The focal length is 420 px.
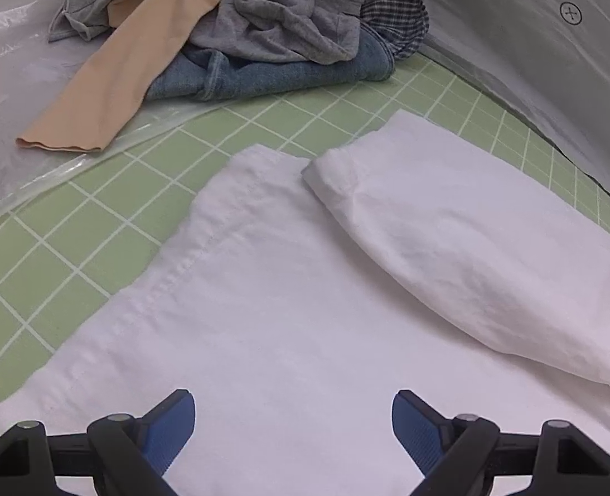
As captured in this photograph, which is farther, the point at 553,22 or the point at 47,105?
the point at 553,22

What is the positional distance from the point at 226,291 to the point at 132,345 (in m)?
0.061

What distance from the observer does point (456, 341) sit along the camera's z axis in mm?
247

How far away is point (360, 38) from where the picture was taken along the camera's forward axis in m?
0.399

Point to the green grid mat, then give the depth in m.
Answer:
[32, 273], 0.212 m

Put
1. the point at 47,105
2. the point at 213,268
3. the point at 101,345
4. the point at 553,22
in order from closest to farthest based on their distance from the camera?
the point at 101,345 → the point at 213,268 → the point at 47,105 → the point at 553,22

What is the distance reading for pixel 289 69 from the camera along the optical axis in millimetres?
347

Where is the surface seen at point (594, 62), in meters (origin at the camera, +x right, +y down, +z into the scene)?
(0.343, -0.233, 0.365)

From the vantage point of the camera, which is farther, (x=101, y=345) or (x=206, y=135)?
(x=206, y=135)

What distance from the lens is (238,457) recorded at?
17.9 centimetres

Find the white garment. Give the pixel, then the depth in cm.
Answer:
[294, 295], 23.9 cm

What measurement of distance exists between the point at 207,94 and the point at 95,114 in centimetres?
9.4

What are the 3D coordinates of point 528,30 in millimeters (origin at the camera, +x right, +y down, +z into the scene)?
(272, -274, 402)

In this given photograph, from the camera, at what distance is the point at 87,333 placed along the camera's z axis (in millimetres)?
199

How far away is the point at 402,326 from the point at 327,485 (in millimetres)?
106

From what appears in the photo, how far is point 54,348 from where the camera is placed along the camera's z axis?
0.628 ft

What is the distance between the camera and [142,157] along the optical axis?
284 millimetres

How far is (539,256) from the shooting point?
0.286 m

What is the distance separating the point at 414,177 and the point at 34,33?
17.82 inches
